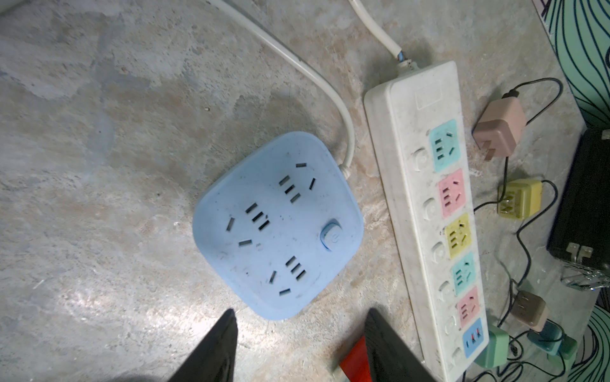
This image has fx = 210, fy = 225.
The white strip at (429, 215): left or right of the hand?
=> right
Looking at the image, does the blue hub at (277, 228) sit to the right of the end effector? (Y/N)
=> N
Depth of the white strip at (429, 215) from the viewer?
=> 186 mm
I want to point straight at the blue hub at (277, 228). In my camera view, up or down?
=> up
